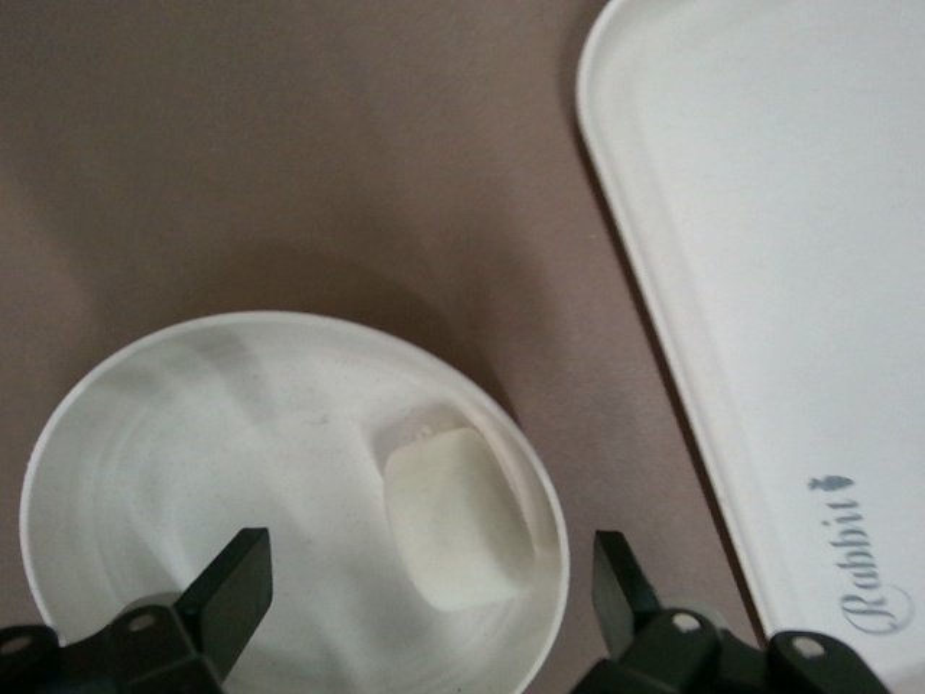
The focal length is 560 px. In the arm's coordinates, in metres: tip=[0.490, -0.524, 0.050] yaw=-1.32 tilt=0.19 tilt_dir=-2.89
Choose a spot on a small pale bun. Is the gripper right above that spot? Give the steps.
Small pale bun: pixel (455, 515)
Spot straight below the gripper: (438, 493)
Error right in the image ≈ 0.006 m
Error up in the image ≈ -0.008 m
Image right, in the arm's axes = (cos(yaw), sin(yaw)) = (cos(-1.32), sin(-1.32)) = (0.248, -0.969)
Image up, in the arm's axes = (-sin(yaw), cos(yaw)) = (0.969, 0.248)
Move = error right * image right + error up * image up = 0.006 * (0.248, -0.969) + (-0.008) * (0.969, 0.248) = (-0.006, -0.008) m
Target = tip + move = (0.490, -0.524) + (-0.006, -0.008) = (0.484, -0.532) m
Distance to move = sqrt((-0.006)^2 + (-0.008)^2) = 0.010 m
Lined up (within 0.02 m)? 0.010 < 0.02, so yes
